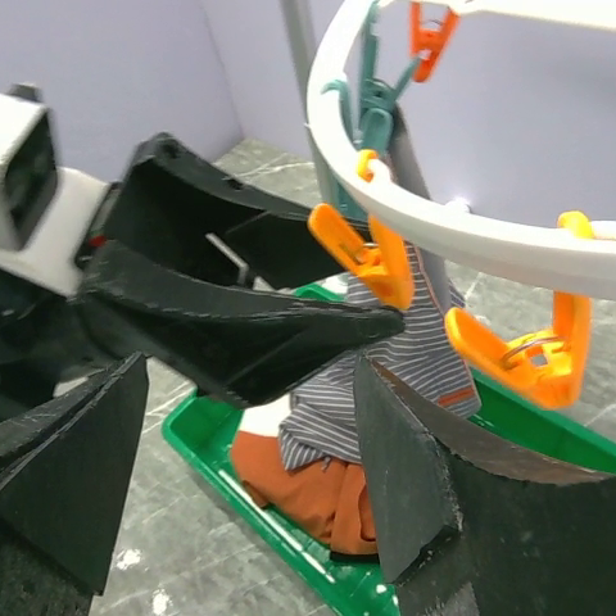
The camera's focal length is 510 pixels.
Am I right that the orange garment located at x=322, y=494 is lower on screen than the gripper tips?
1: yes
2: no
1
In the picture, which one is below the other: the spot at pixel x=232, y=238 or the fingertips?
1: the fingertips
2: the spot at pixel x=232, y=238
1
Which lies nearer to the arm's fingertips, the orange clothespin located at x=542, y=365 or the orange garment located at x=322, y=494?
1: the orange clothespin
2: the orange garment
1
